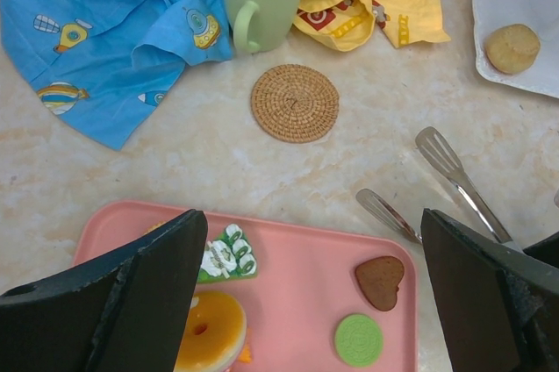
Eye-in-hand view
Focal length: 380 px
Operator: Tell me the width of the heart cookie in the real world.
Robot: 4.3 cm
Operator: Report the depth value at the orange donut at column 214, row 336.
Robot: 27.9 cm
Operator: how far away is the thin metal utensil at column 436, row 150 from the camera in this shot
Robot: 43.5 cm
